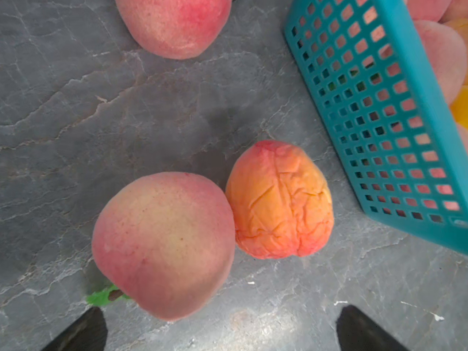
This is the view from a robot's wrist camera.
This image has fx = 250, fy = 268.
Tell me how far the end effector's fingertips are from the green leaf at (110, 295). No need to be exact. Roughly 7cm.
